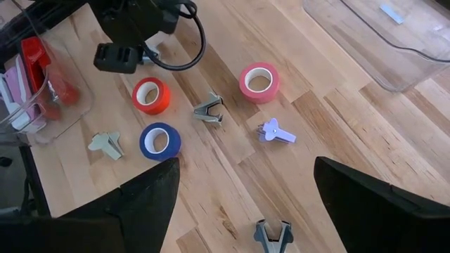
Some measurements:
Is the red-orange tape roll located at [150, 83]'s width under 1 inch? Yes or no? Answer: no
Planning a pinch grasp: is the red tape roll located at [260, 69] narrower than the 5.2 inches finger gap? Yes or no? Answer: yes
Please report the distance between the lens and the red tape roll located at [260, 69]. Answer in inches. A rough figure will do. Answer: about 14 inches
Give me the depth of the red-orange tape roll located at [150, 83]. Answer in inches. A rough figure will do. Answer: about 16 inches
